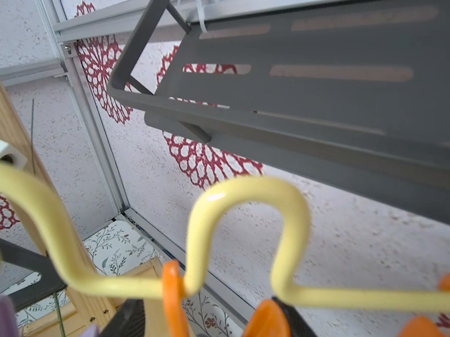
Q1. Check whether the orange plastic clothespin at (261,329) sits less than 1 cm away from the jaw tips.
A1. Nope

